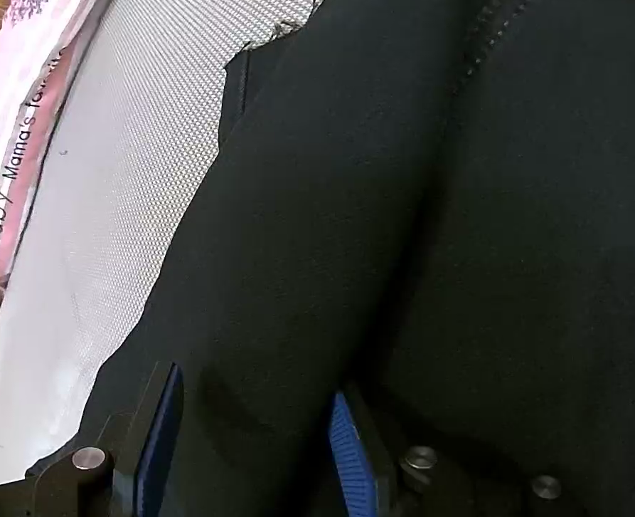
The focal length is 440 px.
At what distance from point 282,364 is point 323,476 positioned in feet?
0.12

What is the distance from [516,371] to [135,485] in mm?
82

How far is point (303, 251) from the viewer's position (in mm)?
110

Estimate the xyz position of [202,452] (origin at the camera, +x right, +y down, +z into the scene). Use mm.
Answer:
(-34, 60, 123)

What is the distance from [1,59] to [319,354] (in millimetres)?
449

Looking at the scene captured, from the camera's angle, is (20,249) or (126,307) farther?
(20,249)

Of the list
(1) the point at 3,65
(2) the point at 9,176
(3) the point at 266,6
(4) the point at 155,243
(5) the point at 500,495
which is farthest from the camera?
(2) the point at 9,176

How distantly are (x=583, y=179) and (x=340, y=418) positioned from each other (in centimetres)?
7.7

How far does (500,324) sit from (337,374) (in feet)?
0.14

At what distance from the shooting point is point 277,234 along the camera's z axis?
0.372ft

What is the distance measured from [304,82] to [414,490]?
10.2cm

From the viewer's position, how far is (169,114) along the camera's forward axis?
0.704 ft

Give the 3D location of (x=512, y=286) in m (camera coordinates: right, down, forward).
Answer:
(0.044, 0.006, 0.093)

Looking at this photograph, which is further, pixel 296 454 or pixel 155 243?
pixel 155 243

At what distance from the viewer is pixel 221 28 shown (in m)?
0.19

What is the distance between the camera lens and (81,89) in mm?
347

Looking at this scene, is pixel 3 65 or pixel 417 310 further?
pixel 3 65

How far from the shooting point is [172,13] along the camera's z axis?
0.764 ft

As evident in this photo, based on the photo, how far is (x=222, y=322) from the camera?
0.12m

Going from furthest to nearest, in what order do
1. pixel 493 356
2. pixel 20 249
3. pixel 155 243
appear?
pixel 20 249, pixel 155 243, pixel 493 356

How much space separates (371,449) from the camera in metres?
0.08

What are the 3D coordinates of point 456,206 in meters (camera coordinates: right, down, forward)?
(0.034, -0.012, 0.103)

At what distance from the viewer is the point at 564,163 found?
0.09m
